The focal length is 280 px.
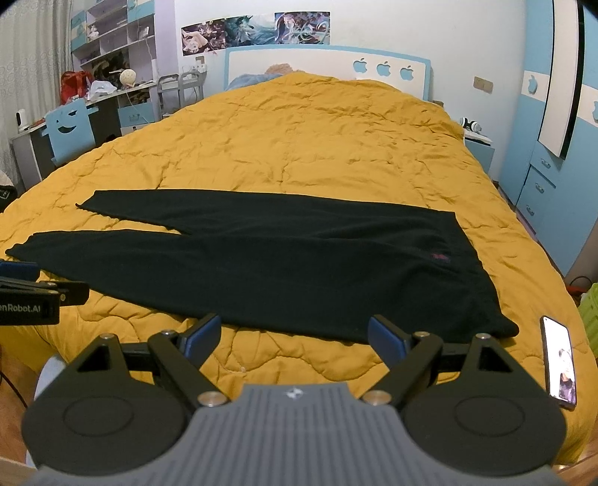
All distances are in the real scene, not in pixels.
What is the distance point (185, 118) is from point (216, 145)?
402 mm

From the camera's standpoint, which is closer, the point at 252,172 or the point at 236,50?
the point at 252,172

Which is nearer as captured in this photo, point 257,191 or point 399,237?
point 399,237

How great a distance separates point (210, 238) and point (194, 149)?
59.6 centimetres

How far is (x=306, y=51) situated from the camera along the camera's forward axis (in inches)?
65.95

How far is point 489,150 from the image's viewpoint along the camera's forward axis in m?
1.45

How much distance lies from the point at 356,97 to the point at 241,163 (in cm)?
98.5

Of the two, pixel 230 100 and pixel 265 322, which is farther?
pixel 230 100

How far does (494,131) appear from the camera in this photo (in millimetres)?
1674

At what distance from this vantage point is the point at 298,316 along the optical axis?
1.018ft

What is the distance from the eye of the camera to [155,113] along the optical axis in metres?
1.79

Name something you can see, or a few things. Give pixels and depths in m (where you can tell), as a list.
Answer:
- small red logo (440, 257): 0.410 m
- phone (560, 365)
- cluttered bench (112, 90): 1.745 m

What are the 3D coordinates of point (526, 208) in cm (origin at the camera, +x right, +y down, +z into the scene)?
(165.4, -29.9, 148.4)

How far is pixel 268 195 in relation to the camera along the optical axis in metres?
0.61

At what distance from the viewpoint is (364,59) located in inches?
63.80

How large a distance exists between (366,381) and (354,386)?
15 mm

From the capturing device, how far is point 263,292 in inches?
13.48

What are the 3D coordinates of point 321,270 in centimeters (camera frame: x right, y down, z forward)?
(3.4, 2.7, 37.6)
